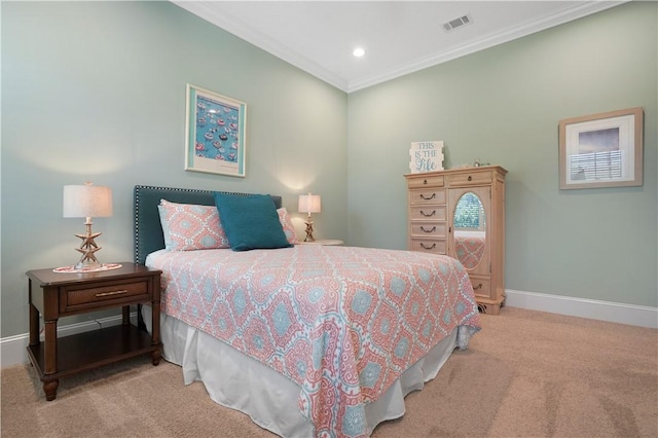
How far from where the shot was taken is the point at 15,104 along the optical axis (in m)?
2.06

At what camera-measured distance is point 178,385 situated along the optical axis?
5.87ft

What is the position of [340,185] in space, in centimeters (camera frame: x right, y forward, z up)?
(18, 473, 50)

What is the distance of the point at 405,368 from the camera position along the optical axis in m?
1.48

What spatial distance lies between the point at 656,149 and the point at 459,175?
1.58m

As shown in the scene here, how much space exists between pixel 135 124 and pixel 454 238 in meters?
3.18

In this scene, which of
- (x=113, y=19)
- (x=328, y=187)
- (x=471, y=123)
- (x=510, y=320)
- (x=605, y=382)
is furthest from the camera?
(x=328, y=187)

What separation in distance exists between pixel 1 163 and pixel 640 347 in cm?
454

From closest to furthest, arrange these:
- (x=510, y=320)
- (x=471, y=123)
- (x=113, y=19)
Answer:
(x=113, y=19) < (x=510, y=320) < (x=471, y=123)

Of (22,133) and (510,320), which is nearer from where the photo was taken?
(22,133)

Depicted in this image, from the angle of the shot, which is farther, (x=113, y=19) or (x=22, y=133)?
(x=113, y=19)

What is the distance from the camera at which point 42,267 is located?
7.05ft

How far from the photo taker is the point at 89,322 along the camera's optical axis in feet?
7.58

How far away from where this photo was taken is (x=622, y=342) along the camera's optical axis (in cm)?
239

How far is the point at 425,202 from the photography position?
3.58 meters

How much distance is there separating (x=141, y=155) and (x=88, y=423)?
76.6 inches

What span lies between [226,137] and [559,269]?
11.9 ft

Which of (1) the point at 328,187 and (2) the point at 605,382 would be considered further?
(1) the point at 328,187

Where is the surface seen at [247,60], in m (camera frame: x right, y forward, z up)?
(-0.90, 3.46, 1.74)

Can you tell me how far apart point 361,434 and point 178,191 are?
2.41 meters

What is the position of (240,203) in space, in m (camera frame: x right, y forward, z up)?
(-0.77, 2.74, 0.14)

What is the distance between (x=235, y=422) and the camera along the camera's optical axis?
1.46 meters

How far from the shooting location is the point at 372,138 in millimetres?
4582
